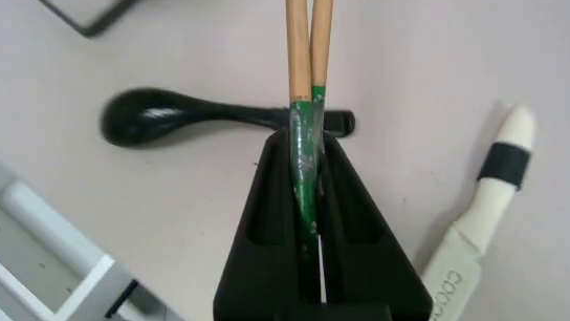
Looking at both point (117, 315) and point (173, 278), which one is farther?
point (117, 315)

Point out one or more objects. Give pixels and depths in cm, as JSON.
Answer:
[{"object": "white knife", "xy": [481, 212], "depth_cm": 20.6}, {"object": "black spoon", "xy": [191, 116], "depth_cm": 21.0}]

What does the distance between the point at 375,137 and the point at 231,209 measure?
0.106 m

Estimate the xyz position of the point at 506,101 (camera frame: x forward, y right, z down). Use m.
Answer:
(0.237, 0.154, -0.041)

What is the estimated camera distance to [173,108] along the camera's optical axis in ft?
0.682

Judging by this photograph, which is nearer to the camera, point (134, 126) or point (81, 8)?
point (134, 126)

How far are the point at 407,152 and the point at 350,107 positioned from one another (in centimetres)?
4.8

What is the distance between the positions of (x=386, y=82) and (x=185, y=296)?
19.1 cm

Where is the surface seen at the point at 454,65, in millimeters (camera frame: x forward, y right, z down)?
(243, 121, -68)

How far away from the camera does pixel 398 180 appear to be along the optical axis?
22.2 centimetres

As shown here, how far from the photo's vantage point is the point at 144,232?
21.0 centimetres

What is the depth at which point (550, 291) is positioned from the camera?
0.678 feet

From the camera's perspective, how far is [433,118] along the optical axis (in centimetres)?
23.3

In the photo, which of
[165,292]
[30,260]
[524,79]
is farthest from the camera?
[30,260]

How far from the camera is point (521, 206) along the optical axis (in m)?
0.219

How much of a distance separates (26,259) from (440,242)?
1.932 feet

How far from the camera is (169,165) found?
22.1 centimetres

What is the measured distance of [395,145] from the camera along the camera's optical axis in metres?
0.228
